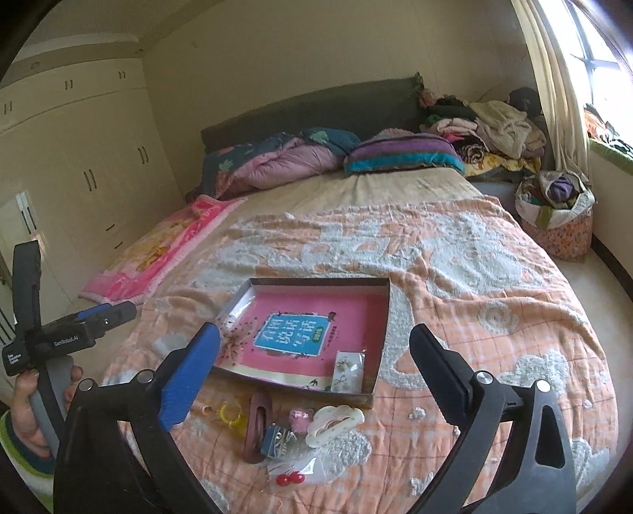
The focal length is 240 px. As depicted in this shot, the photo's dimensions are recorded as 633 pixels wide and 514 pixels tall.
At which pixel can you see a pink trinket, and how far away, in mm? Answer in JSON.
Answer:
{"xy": [300, 418], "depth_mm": 248}

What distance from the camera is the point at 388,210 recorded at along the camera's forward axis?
2.410 ft

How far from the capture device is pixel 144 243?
1.17 m

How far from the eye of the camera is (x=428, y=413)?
228 millimetres

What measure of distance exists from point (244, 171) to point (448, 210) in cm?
111.7

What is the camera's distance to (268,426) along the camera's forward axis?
0.844ft

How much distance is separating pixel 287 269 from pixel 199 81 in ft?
8.74

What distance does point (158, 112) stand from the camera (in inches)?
83.45

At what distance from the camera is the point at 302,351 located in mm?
365

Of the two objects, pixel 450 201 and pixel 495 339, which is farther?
pixel 450 201

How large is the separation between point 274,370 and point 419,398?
8.50 inches

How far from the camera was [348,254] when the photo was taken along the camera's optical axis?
583mm

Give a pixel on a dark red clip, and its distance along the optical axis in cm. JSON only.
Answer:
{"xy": [257, 427], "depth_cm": 25.3}

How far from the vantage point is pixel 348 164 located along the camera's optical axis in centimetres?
120.2

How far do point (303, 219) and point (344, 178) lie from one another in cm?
54.7

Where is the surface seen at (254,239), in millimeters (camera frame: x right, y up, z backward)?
(-196, 65, -777)

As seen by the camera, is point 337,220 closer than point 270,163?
Yes

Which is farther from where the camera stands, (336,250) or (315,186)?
(315,186)

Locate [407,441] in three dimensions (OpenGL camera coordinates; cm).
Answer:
(10.8, -21.2, -20.9)
